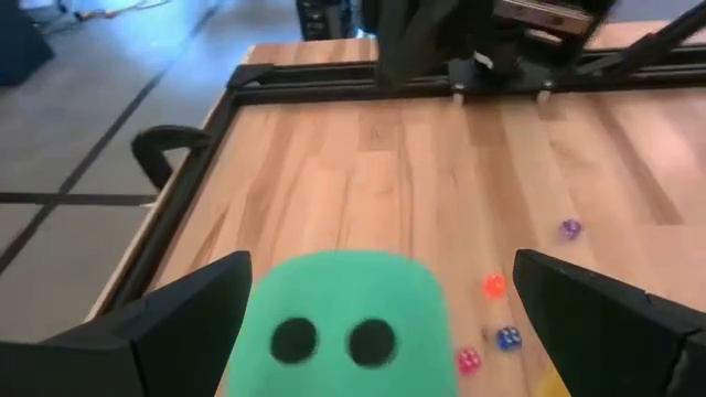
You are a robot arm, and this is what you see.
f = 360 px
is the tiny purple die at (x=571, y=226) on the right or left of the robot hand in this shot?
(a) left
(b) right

b

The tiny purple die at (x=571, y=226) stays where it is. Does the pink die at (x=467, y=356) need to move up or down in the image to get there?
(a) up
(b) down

a

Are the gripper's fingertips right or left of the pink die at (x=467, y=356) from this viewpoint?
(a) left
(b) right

a

